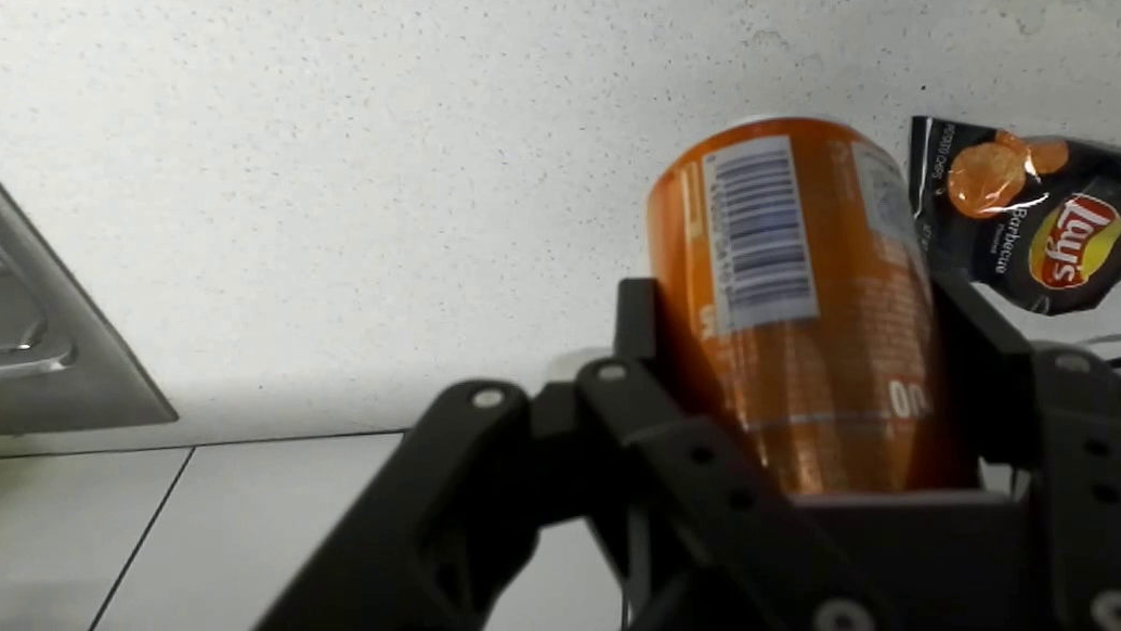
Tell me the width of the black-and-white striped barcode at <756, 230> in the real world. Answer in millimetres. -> Around 18 mm, I'd say.
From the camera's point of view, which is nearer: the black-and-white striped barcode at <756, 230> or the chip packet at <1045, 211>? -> The black-and-white striped barcode is the nearer one.
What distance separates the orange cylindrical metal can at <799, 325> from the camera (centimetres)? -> The orange cylindrical metal can at <799, 325> sits about 13.2 cm away.
